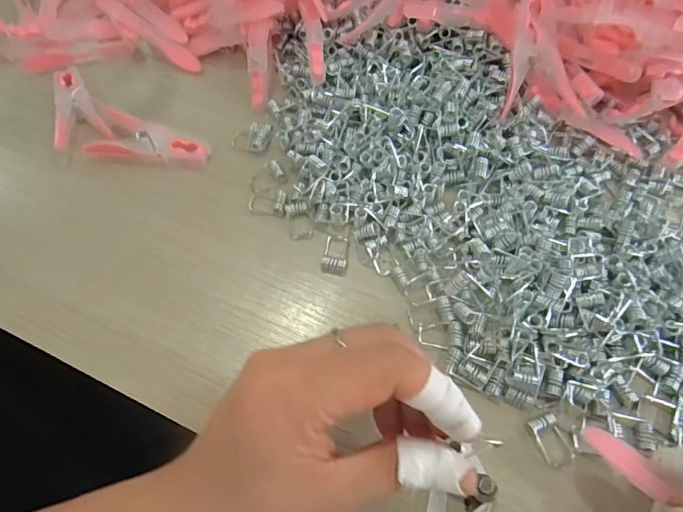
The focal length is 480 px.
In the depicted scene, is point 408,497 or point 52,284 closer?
point 408,497

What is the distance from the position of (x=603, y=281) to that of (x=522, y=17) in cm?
17.0

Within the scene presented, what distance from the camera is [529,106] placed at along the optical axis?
30.1cm

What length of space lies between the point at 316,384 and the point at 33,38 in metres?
0.350

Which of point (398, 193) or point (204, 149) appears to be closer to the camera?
point (398, 193)

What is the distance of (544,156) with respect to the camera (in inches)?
11.75

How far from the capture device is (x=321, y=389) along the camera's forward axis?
151 millimetres

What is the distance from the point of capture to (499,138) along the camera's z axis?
0.295 m

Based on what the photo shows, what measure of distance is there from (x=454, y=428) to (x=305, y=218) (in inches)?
6.22

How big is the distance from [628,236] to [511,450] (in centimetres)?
13.7

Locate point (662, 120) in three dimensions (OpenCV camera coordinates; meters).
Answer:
(0.206, -0.087, 0.308)

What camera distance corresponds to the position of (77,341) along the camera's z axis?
25.7 centimetres

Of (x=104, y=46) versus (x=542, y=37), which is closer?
(x=542, y=37)

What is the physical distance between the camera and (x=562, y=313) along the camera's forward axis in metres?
0.244

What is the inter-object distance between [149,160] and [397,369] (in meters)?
0.229

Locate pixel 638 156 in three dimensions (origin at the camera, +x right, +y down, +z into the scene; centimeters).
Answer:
(18.3, -6.1, 29.7)

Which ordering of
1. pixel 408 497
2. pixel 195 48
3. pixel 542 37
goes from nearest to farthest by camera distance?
1. pixel 408 497
2. pixel 542 37
3. pixel 195 48

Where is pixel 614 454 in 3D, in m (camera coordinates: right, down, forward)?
(0.109, 0.079, 0.191)

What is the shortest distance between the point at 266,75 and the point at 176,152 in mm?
84

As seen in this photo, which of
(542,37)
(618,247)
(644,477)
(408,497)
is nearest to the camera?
(644,477)

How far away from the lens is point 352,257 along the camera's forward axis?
27.7cm

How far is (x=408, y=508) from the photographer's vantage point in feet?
0.710

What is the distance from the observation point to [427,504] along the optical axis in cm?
21.6
